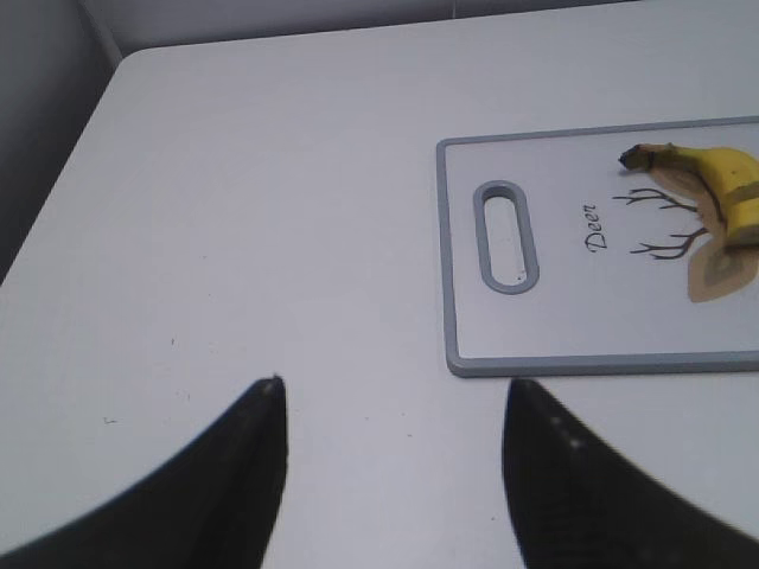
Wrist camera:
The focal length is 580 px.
With the picture turned half a revolution, where would the banana located at x=718, y=183 lie relative to the gripper, right or left?

left

If air were blown at the board located at x=569, y=357 from the outside inward toward the photo's middle, which way would the board located at x=569, y=357 be pushed, left or right?

left

